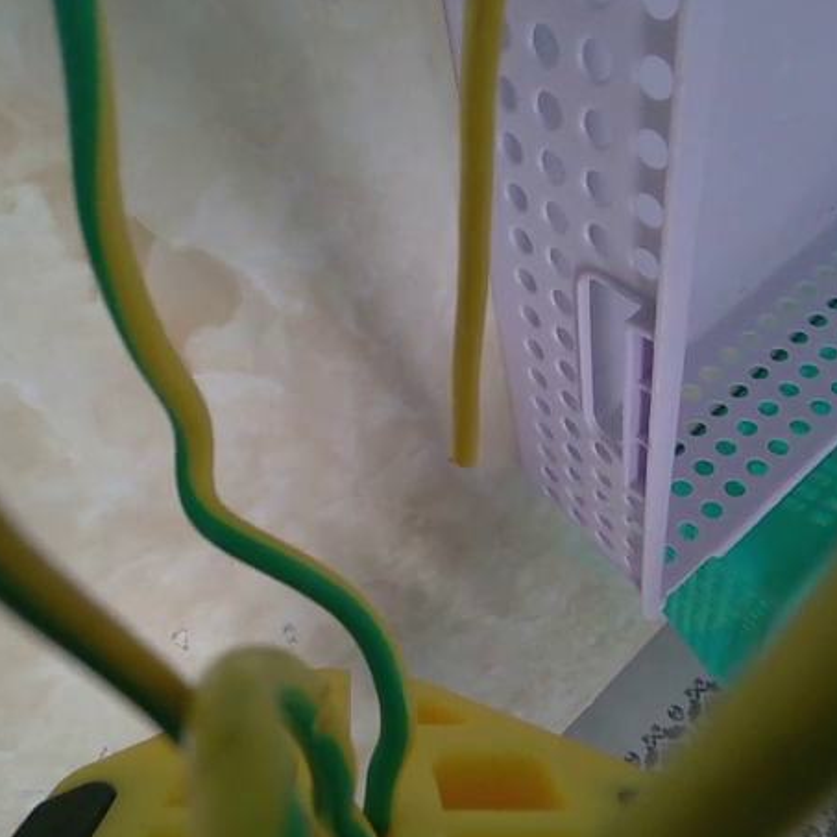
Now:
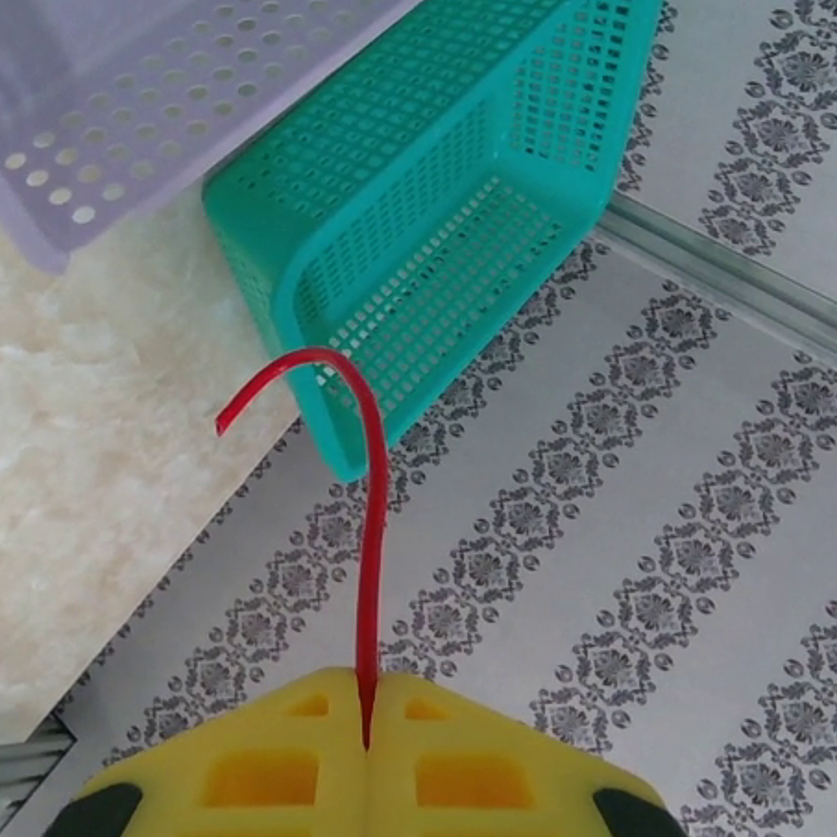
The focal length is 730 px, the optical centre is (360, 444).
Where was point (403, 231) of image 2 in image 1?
hidden
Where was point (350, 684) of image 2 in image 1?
on the gripper
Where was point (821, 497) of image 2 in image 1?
out of view
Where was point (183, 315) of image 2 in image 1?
[608, 568]
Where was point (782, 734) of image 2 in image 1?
out of view
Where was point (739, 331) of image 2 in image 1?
out of view
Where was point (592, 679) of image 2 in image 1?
out of view
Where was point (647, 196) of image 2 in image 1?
out of view
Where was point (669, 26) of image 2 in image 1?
out of view
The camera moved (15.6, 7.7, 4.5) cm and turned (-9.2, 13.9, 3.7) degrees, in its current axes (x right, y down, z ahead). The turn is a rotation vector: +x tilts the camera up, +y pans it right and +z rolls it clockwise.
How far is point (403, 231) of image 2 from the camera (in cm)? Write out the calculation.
Same point in image 1: hidden, so can't triangulate
Depth by eye ≈ 59.8 cm
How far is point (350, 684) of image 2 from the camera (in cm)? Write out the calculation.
Same point in image 1: it moves with the camera, so can't triangulate
Depth by eye ≈ 8.5 cm
